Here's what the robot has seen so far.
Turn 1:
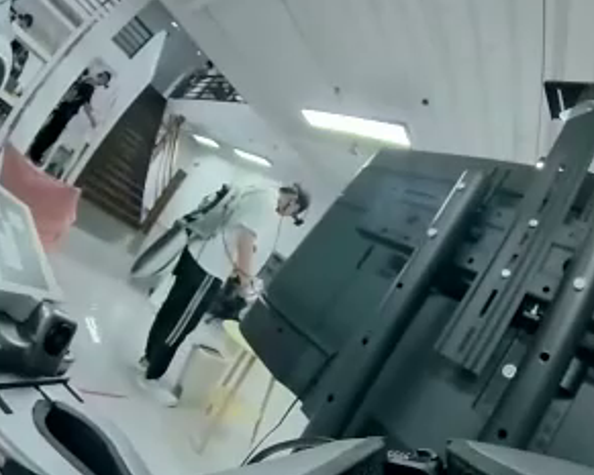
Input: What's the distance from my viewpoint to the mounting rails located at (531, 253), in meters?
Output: 0.33
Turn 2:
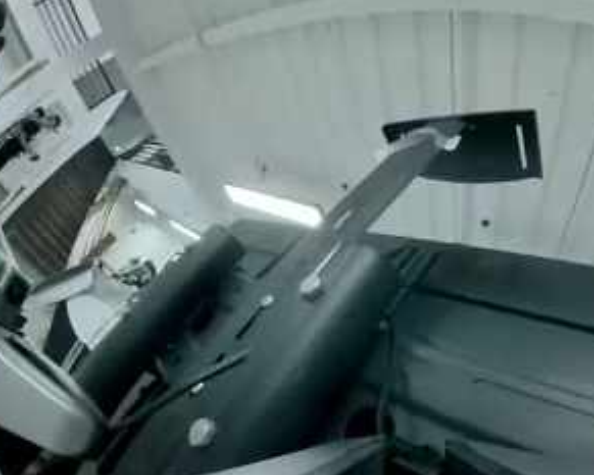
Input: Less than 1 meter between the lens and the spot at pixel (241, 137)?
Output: no
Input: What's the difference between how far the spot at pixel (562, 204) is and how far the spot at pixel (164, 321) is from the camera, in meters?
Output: 0.95
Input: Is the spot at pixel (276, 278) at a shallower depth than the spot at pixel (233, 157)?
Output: yes
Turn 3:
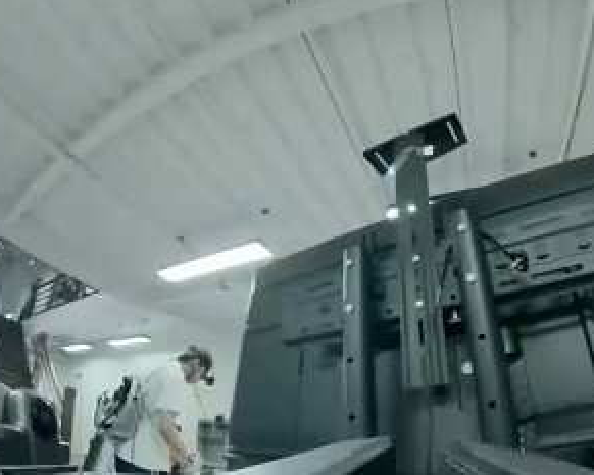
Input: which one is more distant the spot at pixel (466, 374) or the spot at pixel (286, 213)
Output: spot at pixel (286, 213)
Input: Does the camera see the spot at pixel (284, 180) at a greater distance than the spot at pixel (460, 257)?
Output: yes
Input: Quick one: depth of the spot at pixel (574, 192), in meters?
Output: 0.46
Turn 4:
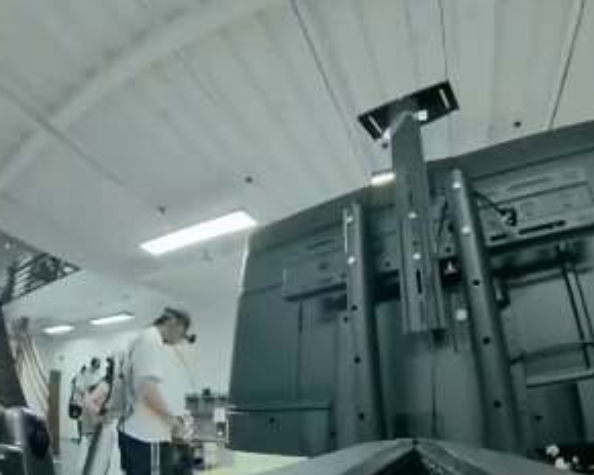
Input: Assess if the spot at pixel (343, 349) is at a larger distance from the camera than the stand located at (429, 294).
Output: yes
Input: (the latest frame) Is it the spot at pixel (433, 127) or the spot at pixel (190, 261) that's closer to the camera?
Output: spot at pixel (433, 127)
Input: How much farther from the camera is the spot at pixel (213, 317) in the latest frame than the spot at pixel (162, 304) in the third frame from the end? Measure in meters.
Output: 4.29
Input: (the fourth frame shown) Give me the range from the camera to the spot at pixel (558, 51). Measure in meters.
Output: 1.32
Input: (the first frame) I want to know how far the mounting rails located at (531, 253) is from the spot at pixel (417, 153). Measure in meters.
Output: 0.56
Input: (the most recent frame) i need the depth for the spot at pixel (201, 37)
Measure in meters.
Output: 1.72
